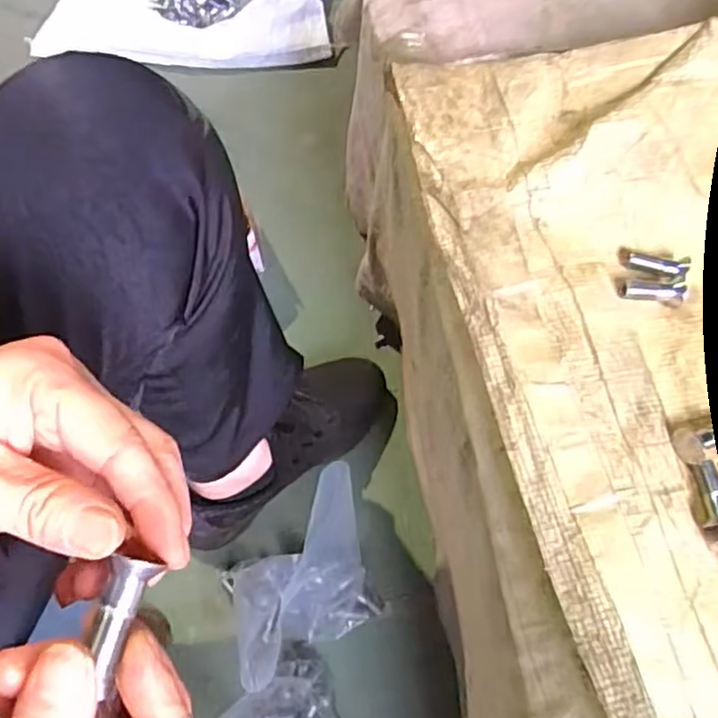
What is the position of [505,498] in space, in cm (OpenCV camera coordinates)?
(8.1, 7.8, 36.6)

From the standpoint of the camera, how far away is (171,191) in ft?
0.984

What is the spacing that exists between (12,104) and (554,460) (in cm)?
30.7

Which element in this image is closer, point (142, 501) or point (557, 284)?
point (142, 501)

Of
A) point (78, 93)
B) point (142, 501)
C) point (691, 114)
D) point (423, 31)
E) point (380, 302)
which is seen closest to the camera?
point (142, 501)

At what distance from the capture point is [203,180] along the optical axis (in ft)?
1.035

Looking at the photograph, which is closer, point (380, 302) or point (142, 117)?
point (142, 117)

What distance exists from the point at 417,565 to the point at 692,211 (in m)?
0.382

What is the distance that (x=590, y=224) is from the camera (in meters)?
0.407

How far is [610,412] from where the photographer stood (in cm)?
35.7

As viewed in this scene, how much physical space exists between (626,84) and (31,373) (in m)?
0.392

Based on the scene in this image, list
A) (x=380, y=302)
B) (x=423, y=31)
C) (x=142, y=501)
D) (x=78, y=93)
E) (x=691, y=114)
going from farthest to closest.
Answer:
(x=380, y=302), (x=423, y=31), (x=691, y=114), (x=78, y=93), (x=142, y=501)

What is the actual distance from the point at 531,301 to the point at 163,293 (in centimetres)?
20.3

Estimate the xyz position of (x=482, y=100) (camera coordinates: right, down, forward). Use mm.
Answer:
(82, -171, 435)

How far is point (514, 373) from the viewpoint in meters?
0.363

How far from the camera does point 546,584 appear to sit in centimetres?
34.2

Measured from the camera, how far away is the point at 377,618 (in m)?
0.599

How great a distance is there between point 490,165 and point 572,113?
70mm

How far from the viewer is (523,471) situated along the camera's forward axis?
34.3 centimetres

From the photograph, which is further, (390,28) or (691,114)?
(390,28)

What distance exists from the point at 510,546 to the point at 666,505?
0.273 feet

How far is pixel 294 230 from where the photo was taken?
34.14 inches

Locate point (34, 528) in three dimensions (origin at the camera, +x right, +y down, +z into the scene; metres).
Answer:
(-0.094, 0.049, 0.191)
